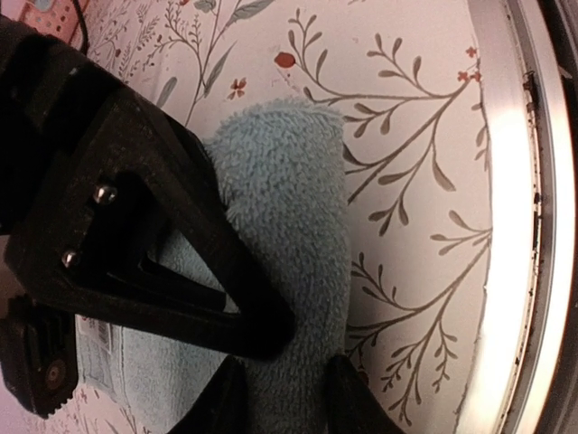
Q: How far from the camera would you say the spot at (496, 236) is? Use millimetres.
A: I'd say 78 millimetres.
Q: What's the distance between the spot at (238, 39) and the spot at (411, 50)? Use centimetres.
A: 8.3 centimetres or so.
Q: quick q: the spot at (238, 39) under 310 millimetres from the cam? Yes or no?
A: Yes.
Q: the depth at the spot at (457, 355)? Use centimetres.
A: 8.0 centimetres or so.
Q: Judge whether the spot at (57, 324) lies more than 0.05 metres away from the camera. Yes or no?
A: Yes.
